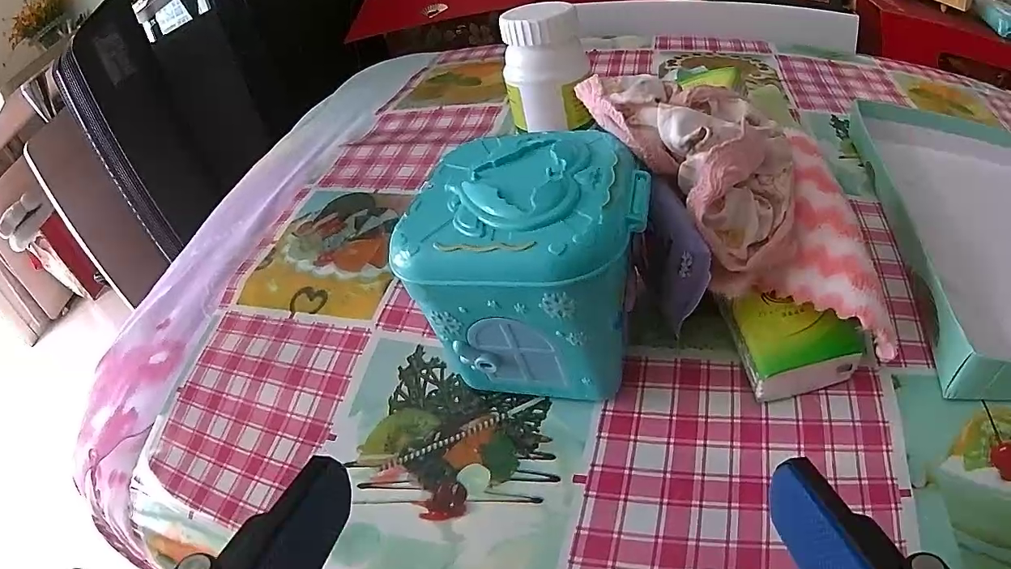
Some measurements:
the teal plastic box at x=511, y=250 width, estimated	7.7 centimetres
